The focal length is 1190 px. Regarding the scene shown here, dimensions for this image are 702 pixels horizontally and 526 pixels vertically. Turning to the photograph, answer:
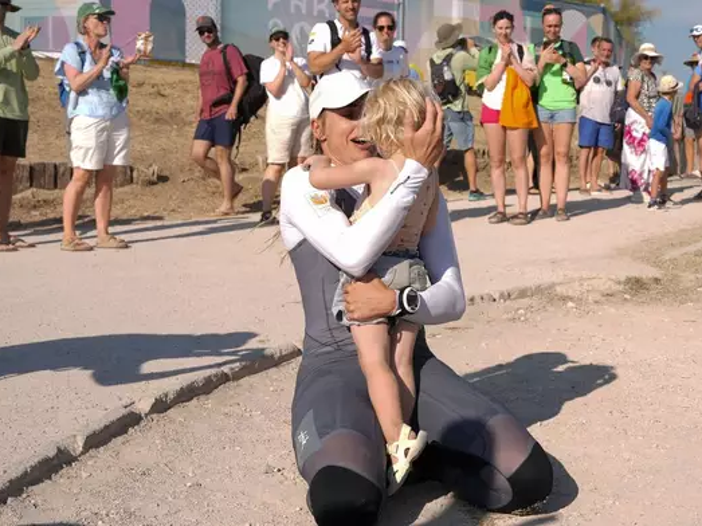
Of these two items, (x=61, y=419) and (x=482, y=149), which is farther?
(x=482, y=149)

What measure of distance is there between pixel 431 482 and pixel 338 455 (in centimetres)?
62

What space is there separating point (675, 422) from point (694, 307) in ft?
8.08

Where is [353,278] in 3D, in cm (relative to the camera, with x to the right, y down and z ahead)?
(1, 5, 399)

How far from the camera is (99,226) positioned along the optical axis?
29.6 ft

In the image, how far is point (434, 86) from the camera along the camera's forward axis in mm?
12883

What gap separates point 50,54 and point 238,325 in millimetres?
10909

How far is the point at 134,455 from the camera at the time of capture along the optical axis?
4313 millimetres

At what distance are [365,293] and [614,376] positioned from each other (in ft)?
6.55

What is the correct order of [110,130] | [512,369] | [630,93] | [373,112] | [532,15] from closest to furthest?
[373,112]
[512,369]
[110,130]
[630,93]
[532,15]

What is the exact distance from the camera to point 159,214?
11.8 m

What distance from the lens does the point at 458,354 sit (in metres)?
5.89

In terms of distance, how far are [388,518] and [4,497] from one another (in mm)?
1226

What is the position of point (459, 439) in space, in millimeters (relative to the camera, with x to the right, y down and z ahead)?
(357, 580, 3912)

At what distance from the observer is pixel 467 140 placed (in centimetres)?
1301

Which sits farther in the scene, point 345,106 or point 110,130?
point 110,130

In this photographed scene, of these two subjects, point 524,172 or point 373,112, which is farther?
point 524,172

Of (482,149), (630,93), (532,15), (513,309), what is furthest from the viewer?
(532,15)

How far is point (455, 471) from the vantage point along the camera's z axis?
12.8 feet

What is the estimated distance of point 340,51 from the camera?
8362mm

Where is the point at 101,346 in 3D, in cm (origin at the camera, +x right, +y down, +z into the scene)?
(-121, 41, 580)

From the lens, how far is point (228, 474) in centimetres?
416

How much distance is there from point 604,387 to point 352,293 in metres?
1.81
